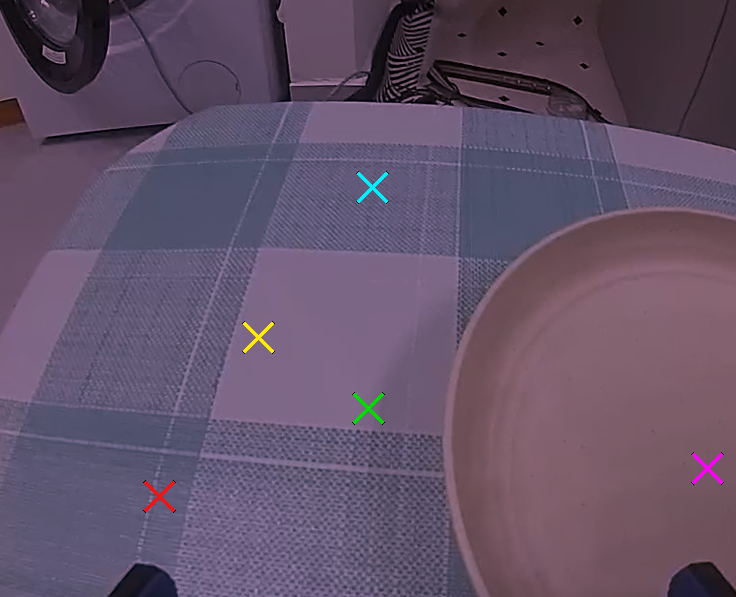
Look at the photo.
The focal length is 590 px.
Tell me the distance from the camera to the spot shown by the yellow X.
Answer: The distance between the camera and the spot shown by the yellow X comes out to 0.199m.
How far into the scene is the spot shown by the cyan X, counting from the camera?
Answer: Along the camera's viewing axis, the spot shown by the cyan X is 0.250m out.
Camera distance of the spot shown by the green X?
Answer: The camera sees the spot shown by the green X at a depth of 0.179m.
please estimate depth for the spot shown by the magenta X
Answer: The estimated depth of the spot shown by the magenta X from the camera is 0.156m.
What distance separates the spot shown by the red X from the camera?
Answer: Seen from the camera, the spot shown by the red X lies at a depth of 0.162m.
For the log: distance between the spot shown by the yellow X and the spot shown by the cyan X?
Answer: The actual distance between the spot shown by the yellow X and the spot shown by the cyan X is close to 0.089m.
